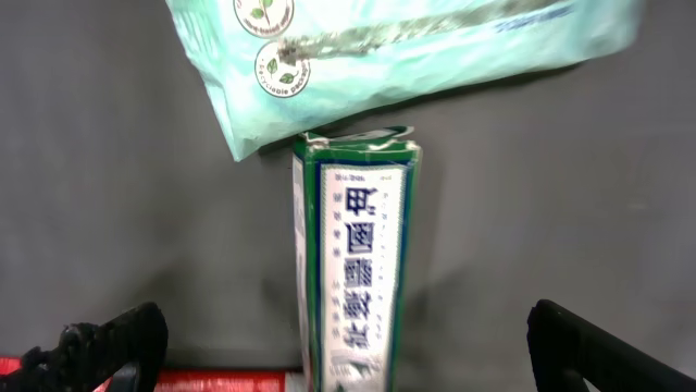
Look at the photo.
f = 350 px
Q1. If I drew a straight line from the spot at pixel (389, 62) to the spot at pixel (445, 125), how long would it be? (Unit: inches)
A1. Around 1.5 inches.

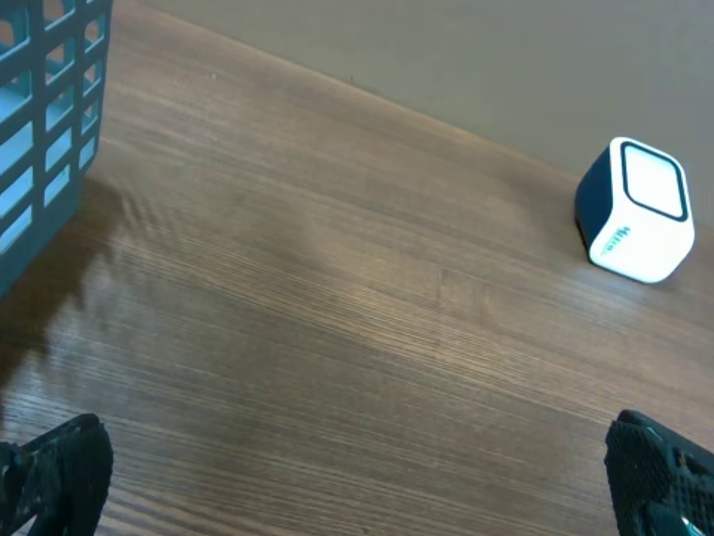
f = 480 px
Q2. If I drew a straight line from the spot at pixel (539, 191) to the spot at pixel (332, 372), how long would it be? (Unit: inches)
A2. Around 14.7 inches.

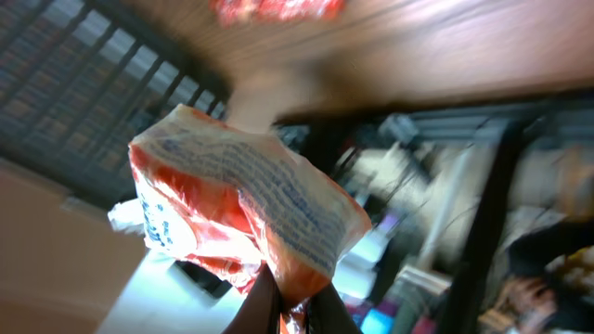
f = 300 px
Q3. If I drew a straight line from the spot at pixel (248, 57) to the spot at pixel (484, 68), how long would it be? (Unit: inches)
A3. Around 11.4 inches.

